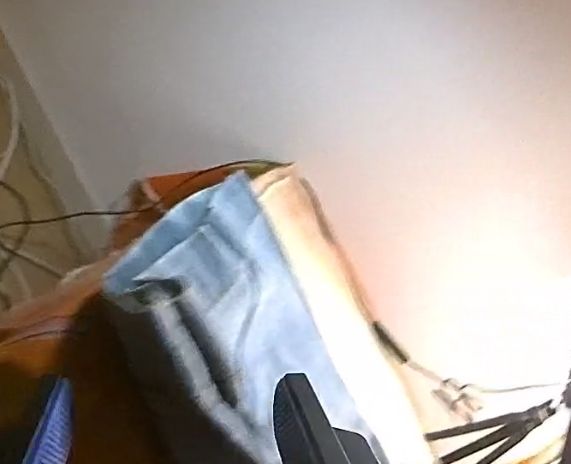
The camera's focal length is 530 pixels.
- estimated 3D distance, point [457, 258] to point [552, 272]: 16.1 centimetres
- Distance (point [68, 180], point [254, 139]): 31.7 centimetres
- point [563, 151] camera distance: 69.9 centimetres
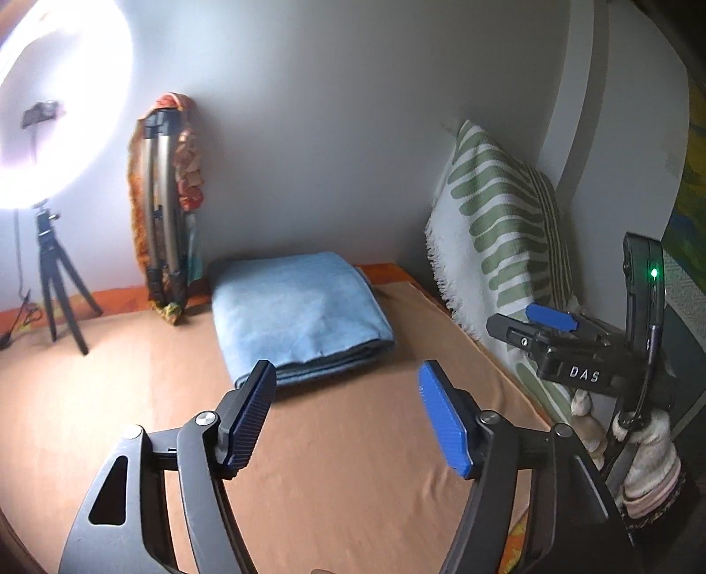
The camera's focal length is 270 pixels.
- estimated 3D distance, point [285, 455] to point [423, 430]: 17.7 centimetres
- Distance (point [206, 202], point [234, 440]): 39.4 centimetres
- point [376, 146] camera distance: 45.3 centimetres
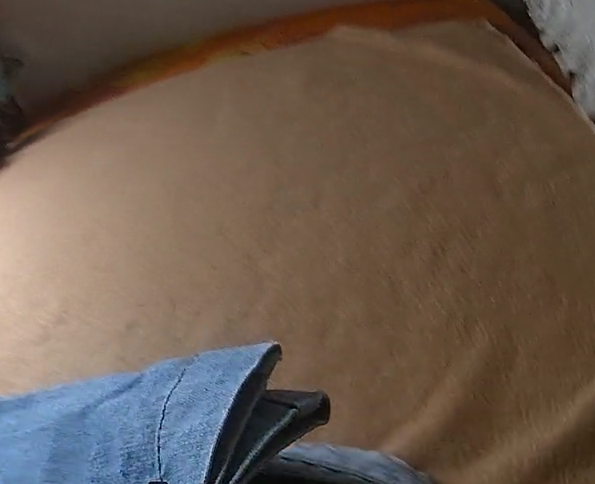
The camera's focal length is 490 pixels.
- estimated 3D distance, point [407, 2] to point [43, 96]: 40.6 centimetres
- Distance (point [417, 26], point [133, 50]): 28.8 centimetres
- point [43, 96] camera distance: 49.8 centimetres
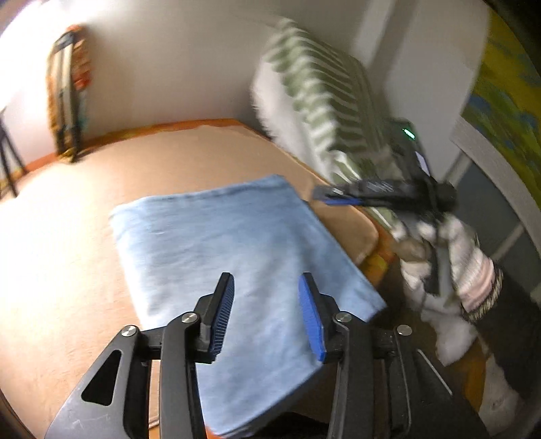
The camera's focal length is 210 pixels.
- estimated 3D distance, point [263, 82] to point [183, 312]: 60.1 centimetres
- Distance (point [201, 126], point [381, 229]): 53.7 centimetres
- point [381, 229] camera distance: 41.6 centimetres
